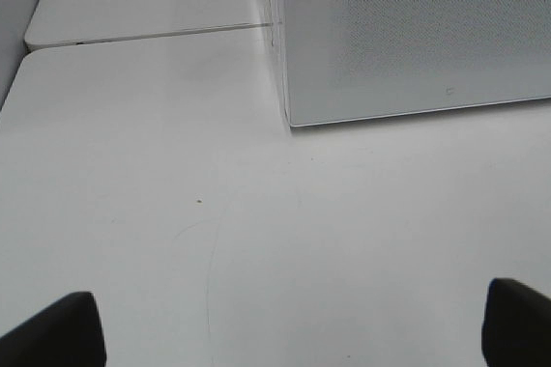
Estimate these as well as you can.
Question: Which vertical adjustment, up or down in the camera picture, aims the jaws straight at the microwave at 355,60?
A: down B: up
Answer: B

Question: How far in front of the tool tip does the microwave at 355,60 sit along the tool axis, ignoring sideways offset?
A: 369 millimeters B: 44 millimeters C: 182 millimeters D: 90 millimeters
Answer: A

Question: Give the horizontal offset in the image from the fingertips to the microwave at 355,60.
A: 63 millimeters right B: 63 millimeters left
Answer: A

